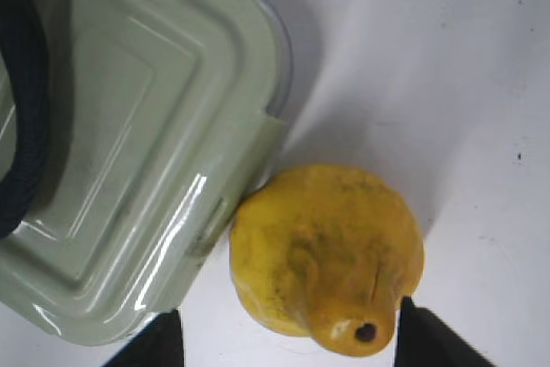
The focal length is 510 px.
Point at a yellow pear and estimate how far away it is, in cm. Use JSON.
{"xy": [326, 242], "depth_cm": 16.5}
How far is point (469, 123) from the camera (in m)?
0.214
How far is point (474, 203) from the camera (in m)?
0.219
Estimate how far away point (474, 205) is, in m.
0.219
